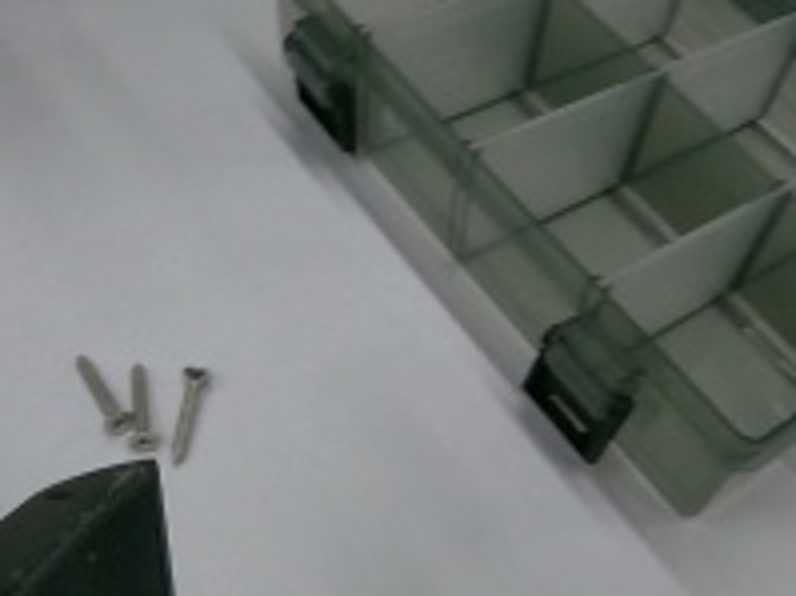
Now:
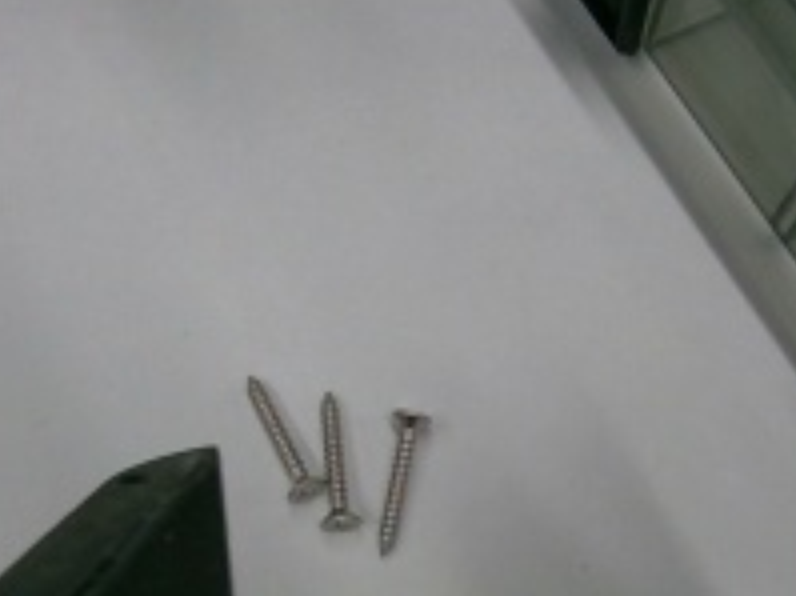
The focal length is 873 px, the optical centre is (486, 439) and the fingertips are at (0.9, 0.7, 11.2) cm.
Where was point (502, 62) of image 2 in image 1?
[263, 159]
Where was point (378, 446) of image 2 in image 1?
[172, 393]
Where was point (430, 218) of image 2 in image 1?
[211, 253]
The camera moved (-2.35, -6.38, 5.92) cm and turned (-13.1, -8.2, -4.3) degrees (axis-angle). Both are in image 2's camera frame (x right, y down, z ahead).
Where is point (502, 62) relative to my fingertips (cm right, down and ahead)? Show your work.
Same point in image 1: (263, 159)
Lens distortion: small
With the camera's turn undone = (263, 159) rotated by (13.1, 8.2, 4.3) degrees = (407, -85)
Shift in y = -85 - 62 = -147 px
Pixels from centre = -85 - 439 = -524 px
Depth = (focal length * move down - pixels from centre * move ahead) / shift = (873 * (-6.38) - (-524) * 5.92) / (-147) = (-5569.74 - (-3102.08)) / (-147) = -2467.66 / (-147) = 16.8 cm
Right of the camera = (x - centre x) * depth / focal length = (502 - 486) * 16.8 / 873 = 0.3 cm
Down from the camera = (y - centre y) * depth / focal length = (62 - 439) * 16.8 / 873 = -7.3 cm
From the fingertips = (right, down, depth) - fingertips = (0.3, -7.3, 16.8) - (0.9, 0.7, 11.2) = (-0.6, -8.0, 5.6) cm
Would closing now pinch that exact spot? no
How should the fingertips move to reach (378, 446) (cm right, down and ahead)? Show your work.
Same point in image 1: (172, 393)
Lens distortion: small
With the camera's turn undone = (172, 393) rotated by (13.1, 8.2, 4.3) degrees = (309, 173)
Shift in y = 173 - 446 = -273 px
Pixels from centre = 173 - 439 = -266 px
Depth = (focal length * move down - pixels from centre * move ahead) / shift = (873 * (-6.38) - (-266) * 5.92) / (-273) = (-5569.74 - (-1574.72)) / (-273) = -3995.02 / (-273) = 14.6 cm
Right of the camera = (x - centre x) * depth / focal length = (378 - 486) * 14.6 / 873 = -1.8 cm
Down from the camera = (y - centre y) * depth / focal length = (446 - 439) * 14.6 / 873 = 0.1 cm
From the fingertips = (right, down, depth) - fingertips = (-1.8, 0.1, 14.6) - (0.9, 0.7, 11.2) = (-2.7, -0.6, 3.4) cm
Would closing now pinch that exact spot? no
